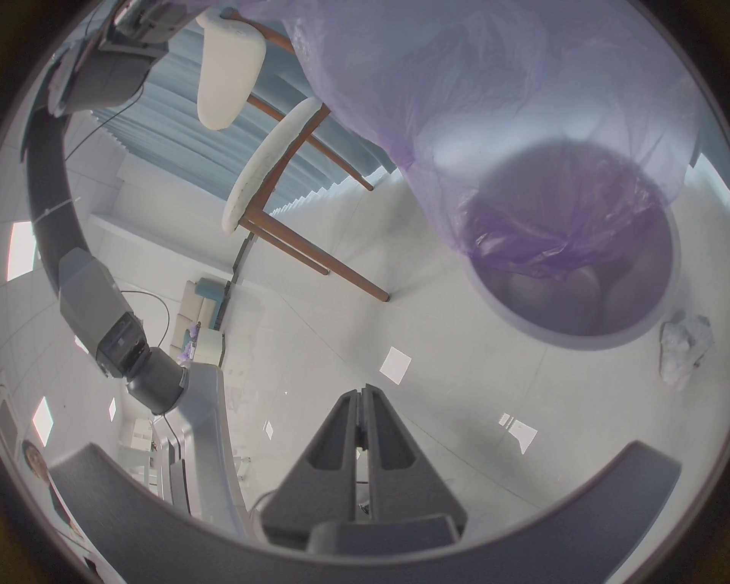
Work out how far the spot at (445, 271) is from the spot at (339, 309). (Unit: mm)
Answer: It's about 393 mm.
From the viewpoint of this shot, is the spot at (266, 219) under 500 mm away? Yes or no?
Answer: Yes.
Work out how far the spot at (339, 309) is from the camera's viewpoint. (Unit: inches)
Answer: It's about 27.8 in away.
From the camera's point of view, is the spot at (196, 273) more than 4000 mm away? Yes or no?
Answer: No.
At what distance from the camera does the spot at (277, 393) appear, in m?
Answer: I'd estimate 0.845 m.
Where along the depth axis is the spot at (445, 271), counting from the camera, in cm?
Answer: Roughly 45.9 cm from the viewpoint.
